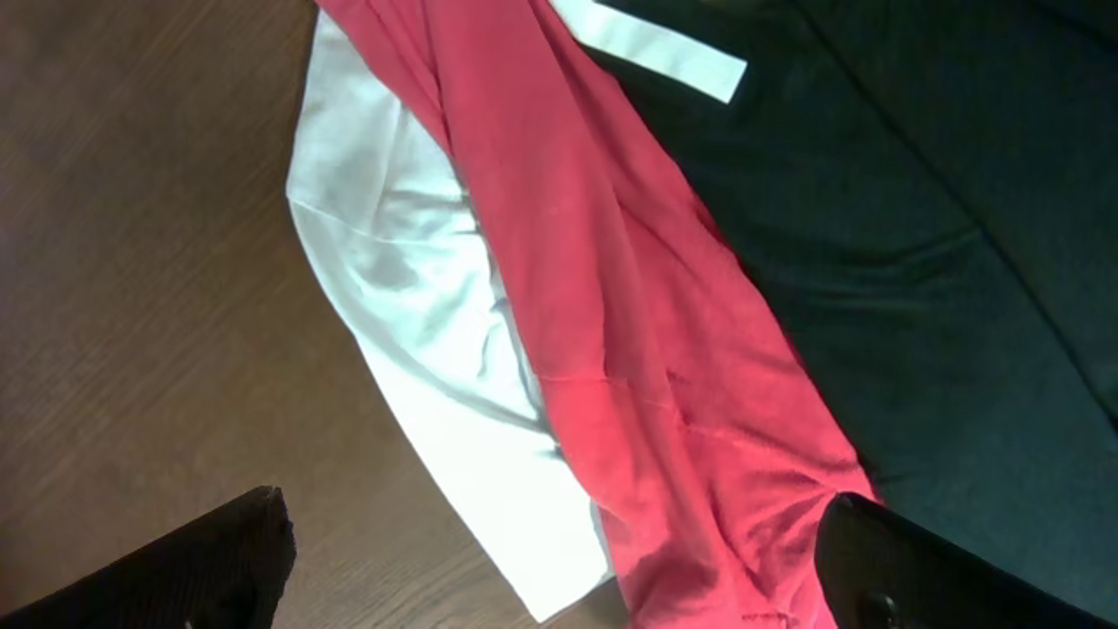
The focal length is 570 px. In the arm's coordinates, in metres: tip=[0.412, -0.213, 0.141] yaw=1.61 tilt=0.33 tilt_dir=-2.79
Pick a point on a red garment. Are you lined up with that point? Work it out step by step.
Red garment: pixel (610, 315)
Where the gripper would land: (589, 363)
Gap right in the picture ≈ 0.008 m
Gap up in the picture ≈ 0.020 m
Picture right, in the arm's axes = (cos(yaw), sin(yaw)) = (cos(1.61), sin(1.61)) = (-0.039, 0.999)
Picture up, in the arm's axes = (-sin(yaw), cos(yaw)) = (-0.999, -0.039)
Move = gap right × picture right + gap up × picture up = 0.008 × (-0.039, 0.999) + 0.020 × (-0.999, -0.039) = (-0.020, 0.007) m
Goal = tip + move = (0.412, -0.213) + (-0.020, 0.007) = (0.392, -0.206) m
Distance to move = √((-0.020)² + 0.007²) = 0.021 m
Lined up (within 0.02 m)? 0.021 ≥ 0.02, so no
